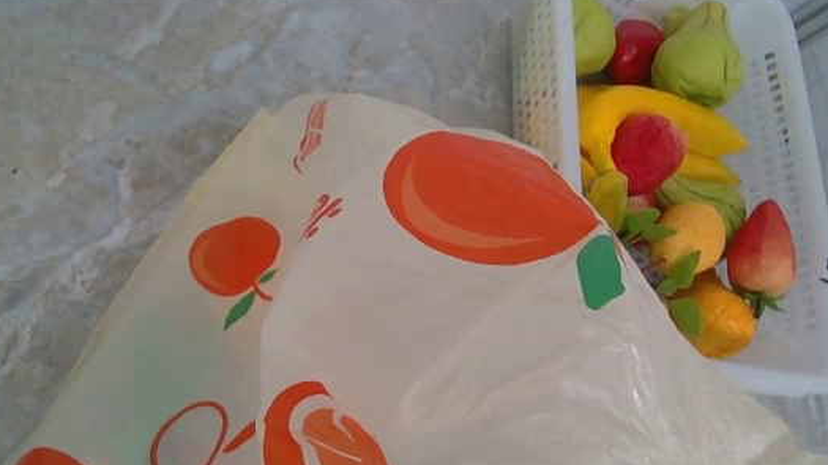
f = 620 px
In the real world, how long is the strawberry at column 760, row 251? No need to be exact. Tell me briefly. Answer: Looks like 8 cm.
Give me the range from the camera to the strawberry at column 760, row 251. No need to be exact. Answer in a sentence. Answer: The strawberry at column 760, row 251 sits about 45 cm away.
